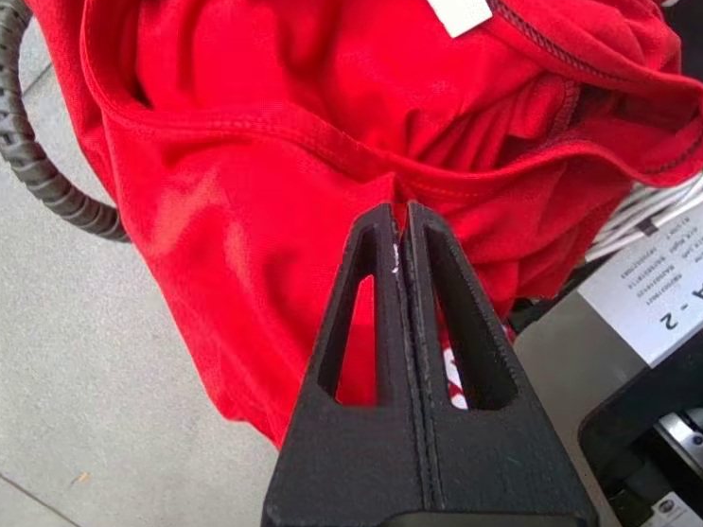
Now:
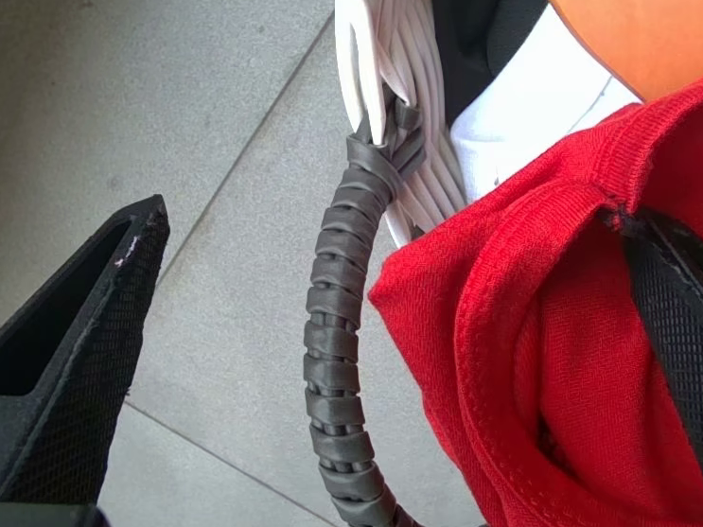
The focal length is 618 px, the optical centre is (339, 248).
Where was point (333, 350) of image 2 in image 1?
[8, 27]
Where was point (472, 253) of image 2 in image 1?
out of view
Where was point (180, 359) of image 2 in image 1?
out of view
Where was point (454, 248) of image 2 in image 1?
out of view
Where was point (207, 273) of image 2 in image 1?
out of view
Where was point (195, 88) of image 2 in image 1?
out of view
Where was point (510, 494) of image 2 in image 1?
[96, 79]
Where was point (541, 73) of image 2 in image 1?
out of view
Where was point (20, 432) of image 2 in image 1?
on the gripper
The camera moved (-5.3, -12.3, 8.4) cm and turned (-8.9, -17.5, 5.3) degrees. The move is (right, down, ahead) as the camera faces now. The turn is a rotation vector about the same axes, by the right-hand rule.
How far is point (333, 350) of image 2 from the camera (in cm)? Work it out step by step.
Same point in image 1: (8, 27)
Lens distortion: small
Corrected for the turn = (8, 27) rotated by (8.9, 17.5, -5.3) degrees = (188, -34)
Disparity in y = -34 - 350 = -384 px
Pixels from centre = -34 - 248 = -282 px
Depth = (focal length * move down - pixels from centre * move ahead) / disparity = (618 * (-12.3) - (-282) * 8.4) / (-384) = (-7601.4 - (-2368.8)) / (-384) = -5232.6 / (-384) = 13.6 cm
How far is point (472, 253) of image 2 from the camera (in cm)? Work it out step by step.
Same point in image 1: out of view, so can't triangulate
Depth by eye ~ 11.3 cm
